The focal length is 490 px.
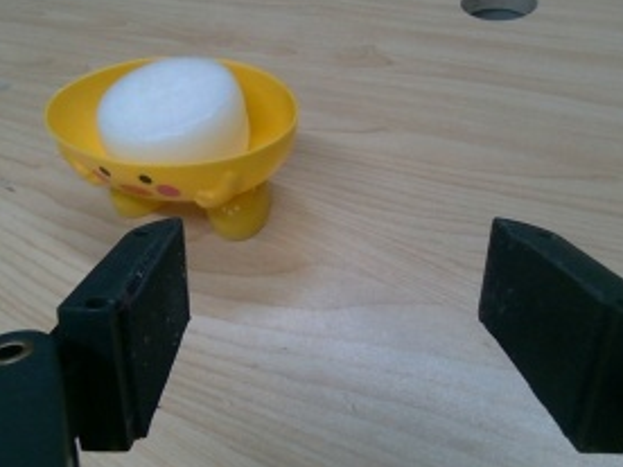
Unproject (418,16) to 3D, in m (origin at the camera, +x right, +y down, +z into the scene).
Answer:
(0.075, -0.152, 0.345)

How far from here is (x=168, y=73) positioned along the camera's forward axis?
21.3 cm

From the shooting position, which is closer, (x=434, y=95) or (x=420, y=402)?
(x=420, y=402)

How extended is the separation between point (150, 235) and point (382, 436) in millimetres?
121

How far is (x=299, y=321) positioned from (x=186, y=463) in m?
0.068

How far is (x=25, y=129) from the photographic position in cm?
32.0

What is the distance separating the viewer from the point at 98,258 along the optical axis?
9.41 inches

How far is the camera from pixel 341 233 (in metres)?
0.230

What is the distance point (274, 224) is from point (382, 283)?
61mm

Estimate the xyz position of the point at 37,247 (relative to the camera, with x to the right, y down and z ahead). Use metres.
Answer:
(-0.143, 0.007, 0.250)

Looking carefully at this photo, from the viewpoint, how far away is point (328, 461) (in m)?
0.169

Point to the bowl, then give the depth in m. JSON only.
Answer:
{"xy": [168, 161], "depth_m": 0.196}

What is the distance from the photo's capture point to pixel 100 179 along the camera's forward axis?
217 mm

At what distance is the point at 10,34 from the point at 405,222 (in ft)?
1.287

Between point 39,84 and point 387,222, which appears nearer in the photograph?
point 387,222

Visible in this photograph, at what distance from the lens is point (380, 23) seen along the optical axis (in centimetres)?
34.6

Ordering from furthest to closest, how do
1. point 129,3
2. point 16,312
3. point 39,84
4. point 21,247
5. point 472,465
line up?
1. point 129,3
2. point 39,84
3. point 21,247
4. point 16,312
5. point 472,465

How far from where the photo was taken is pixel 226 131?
0.206m
